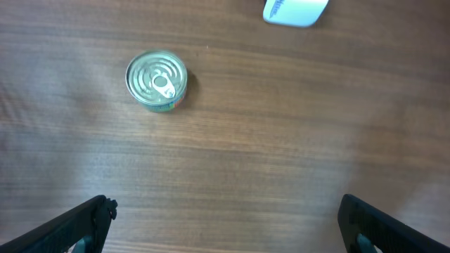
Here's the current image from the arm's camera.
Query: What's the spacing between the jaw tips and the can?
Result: 23.7 cm
